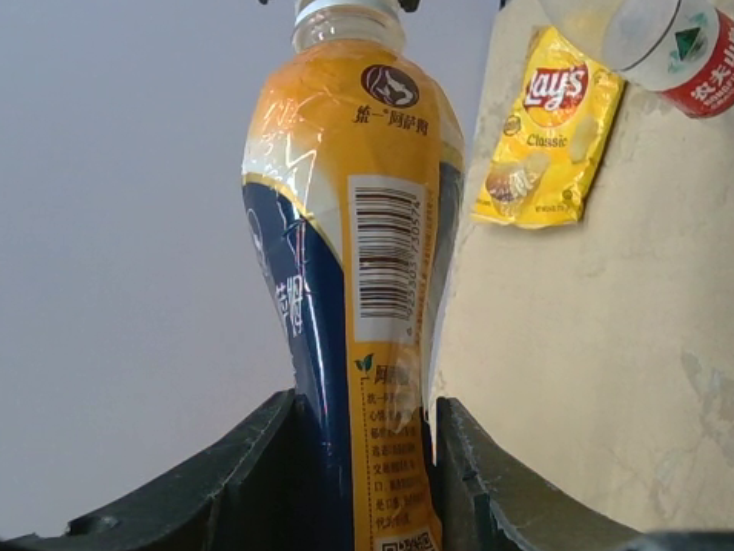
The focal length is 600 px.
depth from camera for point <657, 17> 359 millimeters.
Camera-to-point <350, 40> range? 148 millimeters.
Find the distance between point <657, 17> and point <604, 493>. 343 millimeters.
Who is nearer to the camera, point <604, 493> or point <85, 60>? Point <604, 493>.
